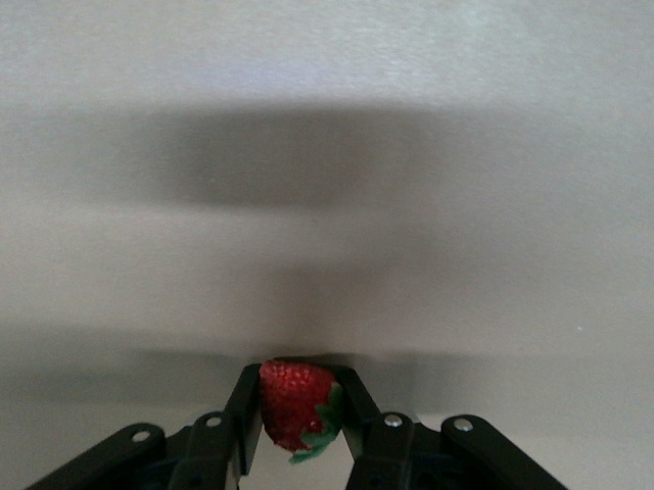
Could a parallel gripper set to 41 mm close around the strawberry? Format: JSON -> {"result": true}
